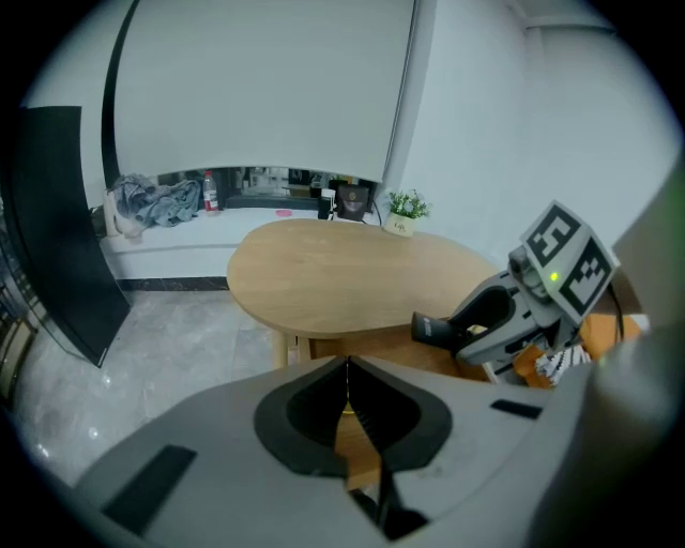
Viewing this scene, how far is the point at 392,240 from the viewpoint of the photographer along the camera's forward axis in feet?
1.772

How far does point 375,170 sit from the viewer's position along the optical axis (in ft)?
2.485

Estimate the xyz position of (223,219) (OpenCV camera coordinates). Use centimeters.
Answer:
(-59.8, -27.2, 67.0)

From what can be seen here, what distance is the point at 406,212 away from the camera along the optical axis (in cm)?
53.8

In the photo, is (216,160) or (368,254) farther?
(216,160)

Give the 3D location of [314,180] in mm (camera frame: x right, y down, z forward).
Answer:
(-197, -623, 968)

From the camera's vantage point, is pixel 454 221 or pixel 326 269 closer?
pixel 326 269

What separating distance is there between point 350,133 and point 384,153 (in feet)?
0.668

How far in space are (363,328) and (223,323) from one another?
74.6 centimetres

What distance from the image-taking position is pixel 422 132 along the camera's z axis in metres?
0.565

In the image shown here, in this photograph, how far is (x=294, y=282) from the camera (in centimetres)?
27.5

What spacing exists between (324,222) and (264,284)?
39.5cm

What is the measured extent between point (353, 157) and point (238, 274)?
77.5cm

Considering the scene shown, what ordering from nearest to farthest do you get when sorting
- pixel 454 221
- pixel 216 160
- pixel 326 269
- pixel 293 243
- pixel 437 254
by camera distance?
1. pixel 326 269
2. pixel 293 243
3. pixel 437 254
4. pixel 216 160
5. pixel 454 221

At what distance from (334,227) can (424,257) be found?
313 mm

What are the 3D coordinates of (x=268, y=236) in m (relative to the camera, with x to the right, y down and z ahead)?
(-0.208, -0.106, 0.413)

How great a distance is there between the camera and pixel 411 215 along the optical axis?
55.0 centimetres

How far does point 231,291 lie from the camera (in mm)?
229

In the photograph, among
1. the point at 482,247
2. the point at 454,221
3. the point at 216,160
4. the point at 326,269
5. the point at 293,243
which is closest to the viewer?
the point at 326,269

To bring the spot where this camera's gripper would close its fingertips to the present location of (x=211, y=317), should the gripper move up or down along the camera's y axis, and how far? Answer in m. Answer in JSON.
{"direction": "down", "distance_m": 0.156}

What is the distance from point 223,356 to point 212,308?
0.296 metres

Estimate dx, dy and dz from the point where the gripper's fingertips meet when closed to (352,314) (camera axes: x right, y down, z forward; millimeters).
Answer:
(5, 6, 128)

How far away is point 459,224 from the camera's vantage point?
940mm

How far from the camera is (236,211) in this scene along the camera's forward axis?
0.770 metres

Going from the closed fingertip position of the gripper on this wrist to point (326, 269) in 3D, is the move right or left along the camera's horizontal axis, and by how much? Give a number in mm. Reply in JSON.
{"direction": "left", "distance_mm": 43}

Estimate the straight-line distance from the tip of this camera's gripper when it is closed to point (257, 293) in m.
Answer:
0.192

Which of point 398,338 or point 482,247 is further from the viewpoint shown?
point 482,247
